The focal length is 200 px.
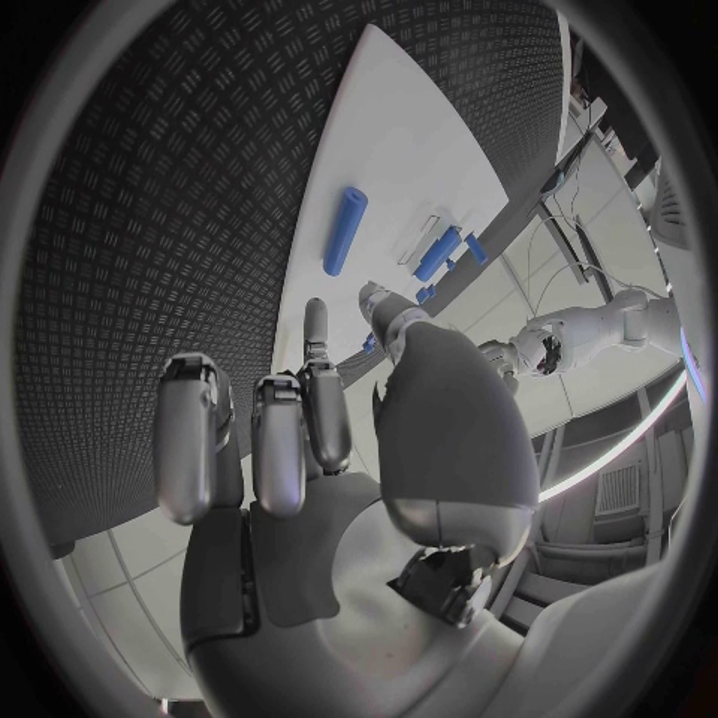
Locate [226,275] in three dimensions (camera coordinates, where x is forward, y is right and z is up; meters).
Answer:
(0.101, -0.075, 0.038)

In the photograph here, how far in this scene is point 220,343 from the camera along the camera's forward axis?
139mm

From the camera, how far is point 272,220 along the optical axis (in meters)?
0.09

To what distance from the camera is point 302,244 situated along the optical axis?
114 mm

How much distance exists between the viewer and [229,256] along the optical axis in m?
0.09

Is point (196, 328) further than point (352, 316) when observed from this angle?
No

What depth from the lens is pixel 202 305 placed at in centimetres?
10.2

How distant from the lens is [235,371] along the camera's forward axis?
0.18 metres

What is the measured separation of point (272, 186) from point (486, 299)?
1.70m

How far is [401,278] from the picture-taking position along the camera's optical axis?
0.26 m

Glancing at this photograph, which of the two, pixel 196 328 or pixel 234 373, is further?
pixel 234 373

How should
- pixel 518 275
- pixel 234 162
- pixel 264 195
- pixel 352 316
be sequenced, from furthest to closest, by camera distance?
pixel 518 275 > pixel 352 316 > pixel 264 195 > pixel 234 162

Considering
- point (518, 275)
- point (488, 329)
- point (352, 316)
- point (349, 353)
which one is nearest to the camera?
point (352, 316)

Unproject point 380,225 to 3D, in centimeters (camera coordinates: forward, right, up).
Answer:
(14.4, 2.0, 8.2)

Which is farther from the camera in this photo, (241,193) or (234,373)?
(234,373)

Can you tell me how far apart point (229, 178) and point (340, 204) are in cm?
6.4

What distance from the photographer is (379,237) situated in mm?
157

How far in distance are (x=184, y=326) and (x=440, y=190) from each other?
0.713 feet

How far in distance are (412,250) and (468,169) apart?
0.290ft

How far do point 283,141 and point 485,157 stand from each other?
0.19m

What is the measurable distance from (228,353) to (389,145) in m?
0.17

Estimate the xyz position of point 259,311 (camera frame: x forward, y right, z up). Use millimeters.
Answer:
(146, -75, 28)

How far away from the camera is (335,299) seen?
7.82 inches
